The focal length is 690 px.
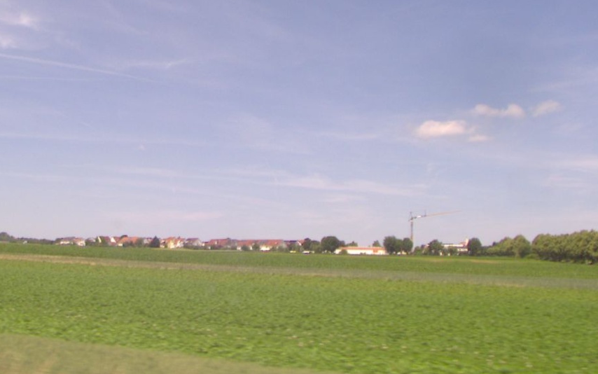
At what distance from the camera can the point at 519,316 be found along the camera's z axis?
110 ft

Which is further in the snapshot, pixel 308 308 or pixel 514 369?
pixel 308 308

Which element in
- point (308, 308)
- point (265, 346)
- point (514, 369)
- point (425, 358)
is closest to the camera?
point (514, 369)

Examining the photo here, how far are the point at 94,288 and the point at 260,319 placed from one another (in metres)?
16.0

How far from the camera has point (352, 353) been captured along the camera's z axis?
1868 cm

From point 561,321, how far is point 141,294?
2043 cm

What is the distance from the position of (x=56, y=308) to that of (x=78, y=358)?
14.8m

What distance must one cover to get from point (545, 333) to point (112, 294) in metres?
20.9

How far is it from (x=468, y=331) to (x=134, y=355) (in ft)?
47.6

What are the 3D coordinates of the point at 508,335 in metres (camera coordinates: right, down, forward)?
(6.78, 4.75, 23.89)

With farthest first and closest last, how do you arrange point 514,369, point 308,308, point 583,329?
point 308,308, point 583,329, point 514,369

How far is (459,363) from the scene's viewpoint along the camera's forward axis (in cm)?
1777

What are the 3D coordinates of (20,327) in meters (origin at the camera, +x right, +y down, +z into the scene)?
(-8.93, 4.34, 20.89)

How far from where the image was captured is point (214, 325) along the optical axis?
78.0 ft

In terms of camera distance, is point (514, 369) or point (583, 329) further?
point (583, 329)

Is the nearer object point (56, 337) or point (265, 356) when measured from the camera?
point (265, 356)

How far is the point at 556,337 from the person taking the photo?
83.0 feet

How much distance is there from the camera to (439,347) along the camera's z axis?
21641mm

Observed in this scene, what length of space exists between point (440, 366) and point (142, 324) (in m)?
9.80

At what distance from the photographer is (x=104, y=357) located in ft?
48.3

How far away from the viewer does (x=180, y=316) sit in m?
27.4

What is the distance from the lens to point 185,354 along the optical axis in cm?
1610

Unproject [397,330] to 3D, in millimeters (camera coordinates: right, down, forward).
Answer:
(3487, 5033, 25747)
